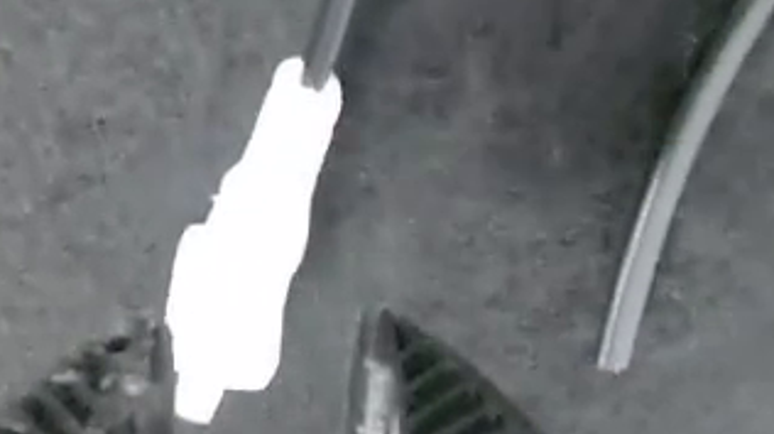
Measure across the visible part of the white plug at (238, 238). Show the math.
Physical size ≈ 1.5 cm
Edge pixels: (190, 226), (302, 254)
Size in the image = √((302 - 190)² + (254 - 226)²) = 115 px
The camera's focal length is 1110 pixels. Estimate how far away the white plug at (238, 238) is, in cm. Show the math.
Distance = focal length · physical size / size in the image = 1110 · 1.5 / 115 = 14.5 cm
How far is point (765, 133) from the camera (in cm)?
13.6
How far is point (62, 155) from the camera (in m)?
0.140
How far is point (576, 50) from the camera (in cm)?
13.0
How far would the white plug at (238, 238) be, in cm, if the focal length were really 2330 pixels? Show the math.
Distance = focal length · physical size / size in the image = 2330 · 1.5 / 115 = 30.4 cm
